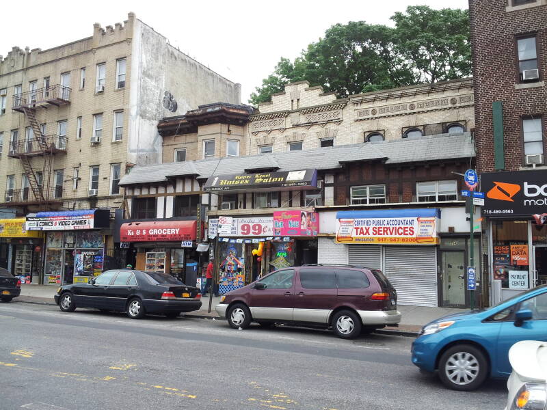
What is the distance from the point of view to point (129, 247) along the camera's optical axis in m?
24.4

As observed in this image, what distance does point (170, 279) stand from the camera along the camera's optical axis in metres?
15.0

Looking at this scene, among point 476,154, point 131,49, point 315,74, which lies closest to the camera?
point 476,154

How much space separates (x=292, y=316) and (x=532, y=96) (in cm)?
1160

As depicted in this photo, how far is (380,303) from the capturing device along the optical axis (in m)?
10.8

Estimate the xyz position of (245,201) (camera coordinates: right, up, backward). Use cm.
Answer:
(-132, 15, -2156)

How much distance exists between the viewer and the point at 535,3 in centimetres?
1614

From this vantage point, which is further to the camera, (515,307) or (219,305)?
(219,305)

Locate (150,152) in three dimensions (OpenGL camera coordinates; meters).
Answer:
(-7.20, 3.07, -26.61)

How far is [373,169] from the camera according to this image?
18594mm

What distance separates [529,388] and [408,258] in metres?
14.8

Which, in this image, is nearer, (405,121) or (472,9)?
(472,9)

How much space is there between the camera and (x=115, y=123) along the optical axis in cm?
2711

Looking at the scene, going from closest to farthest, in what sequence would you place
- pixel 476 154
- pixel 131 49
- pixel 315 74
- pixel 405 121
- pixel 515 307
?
pixel 515 307, pixel 476 154, pixel 405 121, pixel 131 49, pixel 315 74

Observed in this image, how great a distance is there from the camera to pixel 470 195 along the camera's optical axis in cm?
1275

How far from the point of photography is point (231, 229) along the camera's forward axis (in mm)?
20469

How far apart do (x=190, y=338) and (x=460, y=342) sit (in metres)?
6.16

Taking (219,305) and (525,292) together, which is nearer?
(525,292)

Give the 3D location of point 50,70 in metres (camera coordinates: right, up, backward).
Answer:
(-14.89, 9.01, -30.27)

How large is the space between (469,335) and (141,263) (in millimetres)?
20055

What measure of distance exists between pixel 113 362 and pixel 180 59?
84.9 feet

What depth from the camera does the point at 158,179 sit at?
23297 millimetres

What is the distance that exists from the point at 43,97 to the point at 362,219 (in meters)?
23.9
